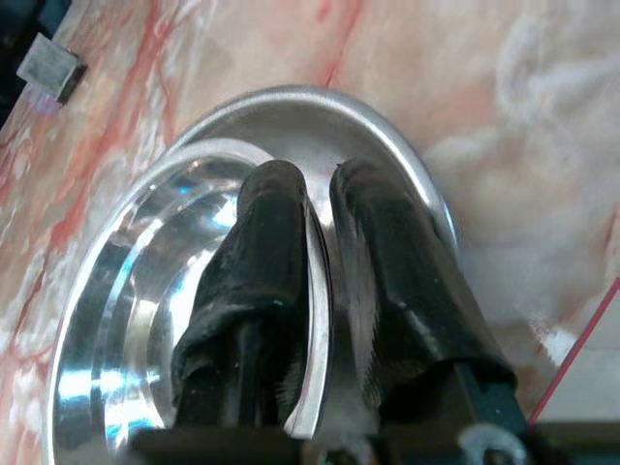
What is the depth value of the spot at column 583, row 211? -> 103mm.
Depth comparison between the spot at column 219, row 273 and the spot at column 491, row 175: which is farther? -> The more distant is the spot at column 491, row 175.
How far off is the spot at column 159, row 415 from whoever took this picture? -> It's roughly 162mm from the lens.
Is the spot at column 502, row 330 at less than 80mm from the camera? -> No
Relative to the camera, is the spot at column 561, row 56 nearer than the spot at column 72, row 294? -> Yes
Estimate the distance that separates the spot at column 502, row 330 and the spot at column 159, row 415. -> Somewhere around 136mm.
